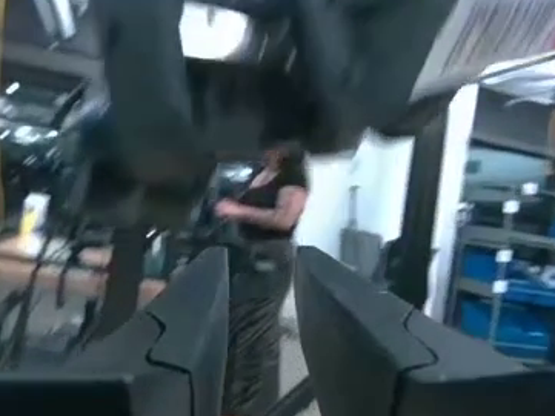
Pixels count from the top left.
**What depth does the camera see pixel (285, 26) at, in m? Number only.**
0.154

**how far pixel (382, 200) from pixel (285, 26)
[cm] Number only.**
387.8

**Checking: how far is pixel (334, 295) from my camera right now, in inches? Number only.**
3.3

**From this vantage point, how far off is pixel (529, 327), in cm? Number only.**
442.2

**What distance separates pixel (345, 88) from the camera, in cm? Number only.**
15.3

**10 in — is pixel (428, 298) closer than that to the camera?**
no

